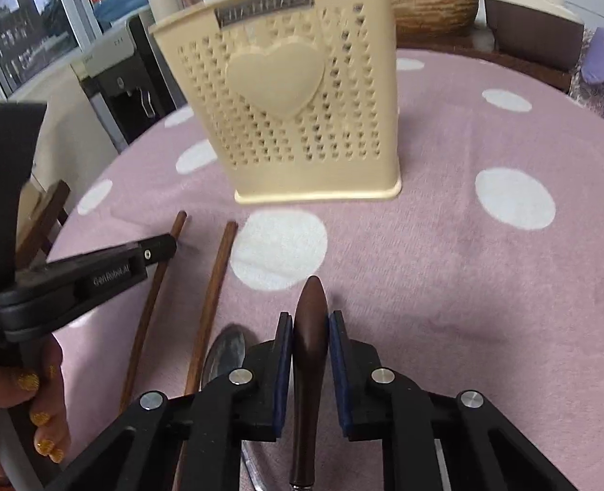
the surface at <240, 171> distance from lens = 21.0 centimeters
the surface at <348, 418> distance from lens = 6.3 centimeters
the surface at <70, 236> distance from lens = 29.0 centimeters
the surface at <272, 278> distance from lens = 17.9 centimeters
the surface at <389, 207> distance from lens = 19.4 centimeters
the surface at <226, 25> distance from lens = 11.9 centimeters
